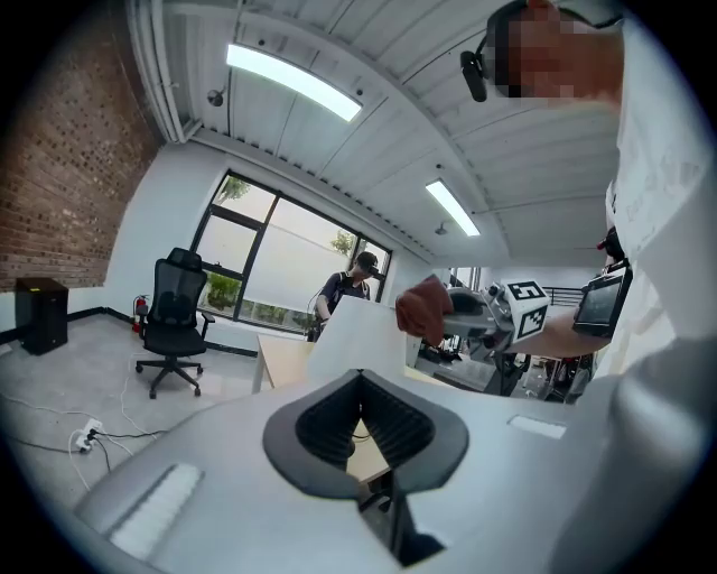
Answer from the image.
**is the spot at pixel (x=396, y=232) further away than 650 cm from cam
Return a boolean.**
False

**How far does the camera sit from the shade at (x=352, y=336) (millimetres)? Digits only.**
287

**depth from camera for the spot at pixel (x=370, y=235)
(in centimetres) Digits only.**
340.6

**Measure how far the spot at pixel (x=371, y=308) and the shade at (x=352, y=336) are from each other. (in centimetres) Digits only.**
6.1

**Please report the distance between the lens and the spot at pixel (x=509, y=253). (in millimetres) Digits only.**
2540

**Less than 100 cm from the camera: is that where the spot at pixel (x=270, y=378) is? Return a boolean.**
True

